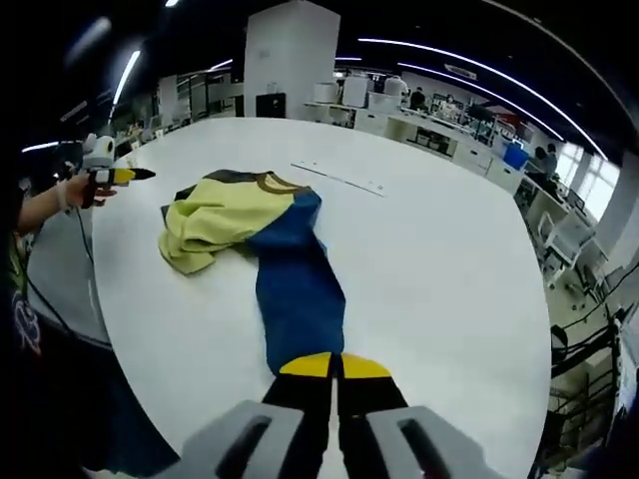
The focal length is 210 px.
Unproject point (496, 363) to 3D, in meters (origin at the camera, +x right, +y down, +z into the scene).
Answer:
(0.220, 0.145, 0.189)

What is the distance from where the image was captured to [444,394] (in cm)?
16.9

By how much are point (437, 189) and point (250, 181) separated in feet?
1.640

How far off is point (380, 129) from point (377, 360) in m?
2.342

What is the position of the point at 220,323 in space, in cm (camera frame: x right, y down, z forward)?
(-12.9, 7.8, 20.9)

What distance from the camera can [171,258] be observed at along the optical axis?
0.257 meters

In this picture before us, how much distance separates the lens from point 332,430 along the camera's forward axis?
0.473ft

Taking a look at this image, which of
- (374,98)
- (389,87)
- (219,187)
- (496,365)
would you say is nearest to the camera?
(496,365)

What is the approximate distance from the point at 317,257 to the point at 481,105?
20.425 feet

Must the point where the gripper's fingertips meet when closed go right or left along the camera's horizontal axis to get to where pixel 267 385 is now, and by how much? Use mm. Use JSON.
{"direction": "left", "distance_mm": 75}

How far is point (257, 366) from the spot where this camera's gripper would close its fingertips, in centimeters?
11.8

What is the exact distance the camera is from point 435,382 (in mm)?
180

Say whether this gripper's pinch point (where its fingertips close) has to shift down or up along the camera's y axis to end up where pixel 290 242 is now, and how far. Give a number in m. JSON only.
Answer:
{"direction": "up", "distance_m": 0.073}

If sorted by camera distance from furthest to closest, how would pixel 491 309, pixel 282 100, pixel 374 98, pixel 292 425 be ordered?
pixel 282 100, pixel 374 98, pixel 491 309, pixel 292 425

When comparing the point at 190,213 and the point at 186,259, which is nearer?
the point at 186,259

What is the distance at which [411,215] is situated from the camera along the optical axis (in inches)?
15.90

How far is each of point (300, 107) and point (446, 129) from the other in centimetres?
203.8

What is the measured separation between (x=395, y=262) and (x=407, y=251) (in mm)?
38

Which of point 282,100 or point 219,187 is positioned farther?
point 282,100

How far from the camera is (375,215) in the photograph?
15.26 inches

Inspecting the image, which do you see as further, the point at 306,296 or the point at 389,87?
the point at 389,87

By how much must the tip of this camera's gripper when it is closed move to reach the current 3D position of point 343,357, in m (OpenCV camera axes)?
(-0.005, -0.002, -0.026)

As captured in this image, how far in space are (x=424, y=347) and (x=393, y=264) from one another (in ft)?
0.428

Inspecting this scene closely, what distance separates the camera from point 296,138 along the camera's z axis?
74.2 centimetres

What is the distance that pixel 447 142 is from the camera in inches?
142.76

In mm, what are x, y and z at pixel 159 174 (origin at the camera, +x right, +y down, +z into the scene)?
(-595, -282, 501)

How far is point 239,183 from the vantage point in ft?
1.431
